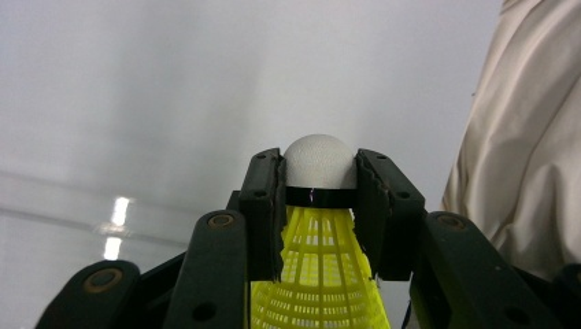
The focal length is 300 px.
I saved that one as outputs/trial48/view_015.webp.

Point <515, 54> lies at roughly 28 cm from the camera.
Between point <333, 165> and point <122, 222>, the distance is 22 cm.
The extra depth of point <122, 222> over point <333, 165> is 15 cm.
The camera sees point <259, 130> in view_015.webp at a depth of 25 cm.
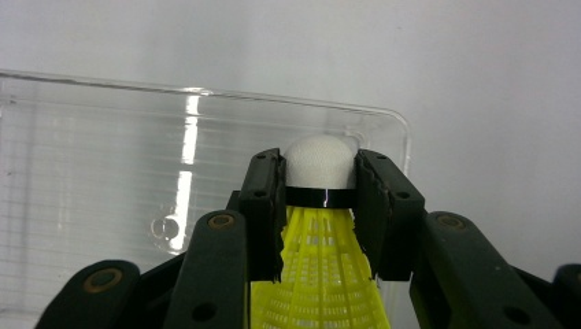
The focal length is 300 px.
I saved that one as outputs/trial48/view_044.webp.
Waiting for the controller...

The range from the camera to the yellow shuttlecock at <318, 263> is 9 cm.
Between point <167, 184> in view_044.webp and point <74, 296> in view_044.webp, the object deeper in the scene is point <167, 184> in view_044.webp.
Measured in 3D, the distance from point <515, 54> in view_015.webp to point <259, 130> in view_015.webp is 26 cm.
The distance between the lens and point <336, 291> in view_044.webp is 9 cm.
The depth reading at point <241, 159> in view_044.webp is 19 cm.
